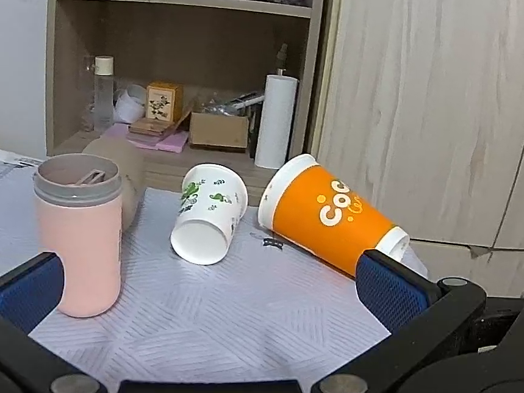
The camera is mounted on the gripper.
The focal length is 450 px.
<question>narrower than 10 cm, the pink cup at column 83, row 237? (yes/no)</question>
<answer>yes</answer>
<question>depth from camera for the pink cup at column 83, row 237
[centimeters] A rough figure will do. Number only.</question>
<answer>28</answer>
